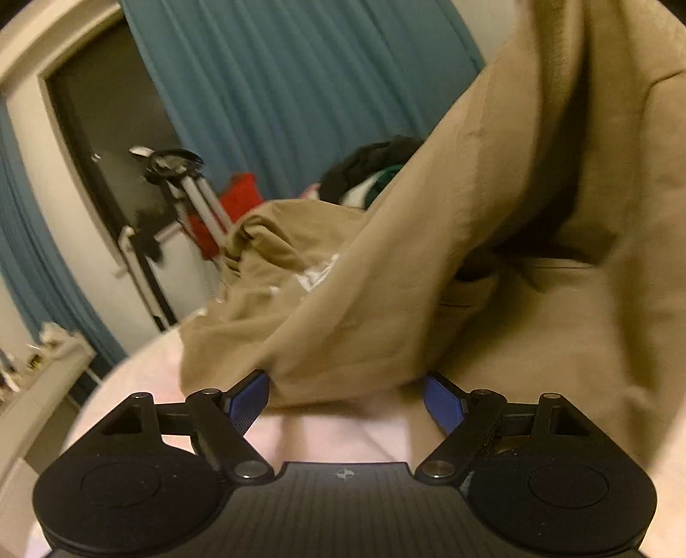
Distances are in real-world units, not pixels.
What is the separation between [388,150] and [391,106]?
0.529 metres

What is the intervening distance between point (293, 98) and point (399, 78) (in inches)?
21.34

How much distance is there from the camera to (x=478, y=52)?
136.9cm

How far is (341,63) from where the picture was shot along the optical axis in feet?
4.153

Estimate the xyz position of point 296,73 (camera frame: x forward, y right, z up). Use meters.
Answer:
(1.237, -0.240, 1.074)

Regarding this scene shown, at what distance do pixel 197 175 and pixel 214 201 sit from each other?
0.382 ft

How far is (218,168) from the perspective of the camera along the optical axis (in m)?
1.274

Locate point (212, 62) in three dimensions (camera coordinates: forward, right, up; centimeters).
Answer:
(111.6, -64.1, 112.7)

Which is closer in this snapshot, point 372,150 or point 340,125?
point 372,150

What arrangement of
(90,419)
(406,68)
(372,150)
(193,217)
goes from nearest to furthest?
(90,419), (193,217), (372,150), (406,68)

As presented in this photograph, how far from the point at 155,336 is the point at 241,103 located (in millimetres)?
1255

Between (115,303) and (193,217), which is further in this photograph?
(115,303)

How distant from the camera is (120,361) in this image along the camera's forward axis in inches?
54.50

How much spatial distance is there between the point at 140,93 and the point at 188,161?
0.837m

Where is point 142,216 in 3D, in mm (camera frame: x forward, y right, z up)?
(1416, -1091, 441)

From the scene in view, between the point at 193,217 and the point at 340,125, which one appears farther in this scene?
the point at 340,125

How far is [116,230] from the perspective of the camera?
4.491ft

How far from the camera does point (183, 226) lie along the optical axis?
94.8 centimetres

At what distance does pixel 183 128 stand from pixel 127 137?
0.512 meters

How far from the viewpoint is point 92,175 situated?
48.97 inches

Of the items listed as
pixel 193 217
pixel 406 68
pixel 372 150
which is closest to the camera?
pixel 193 217

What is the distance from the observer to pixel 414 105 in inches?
54.08

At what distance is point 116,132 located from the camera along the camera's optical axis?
1230 mm
